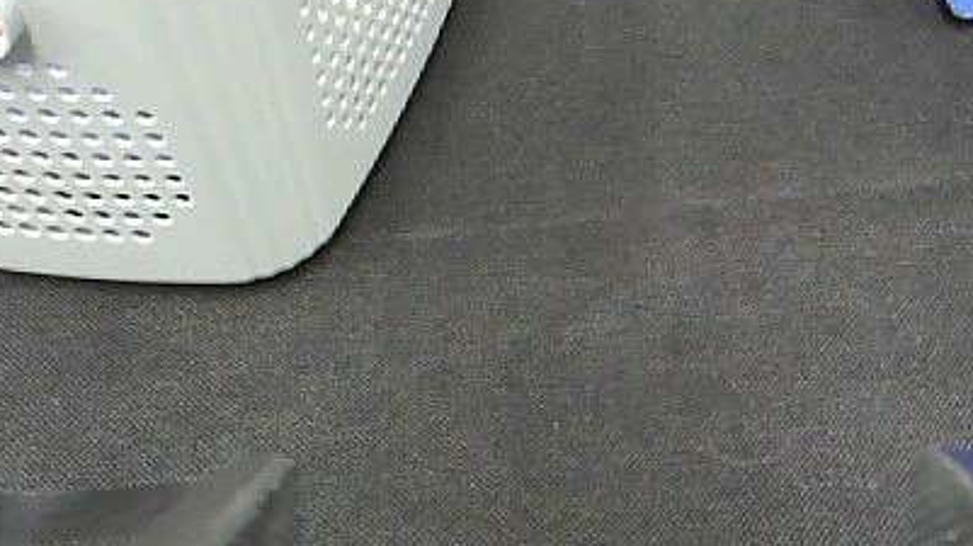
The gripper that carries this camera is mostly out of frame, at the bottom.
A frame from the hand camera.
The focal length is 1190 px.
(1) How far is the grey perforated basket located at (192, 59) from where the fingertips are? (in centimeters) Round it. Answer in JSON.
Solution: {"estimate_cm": 28}
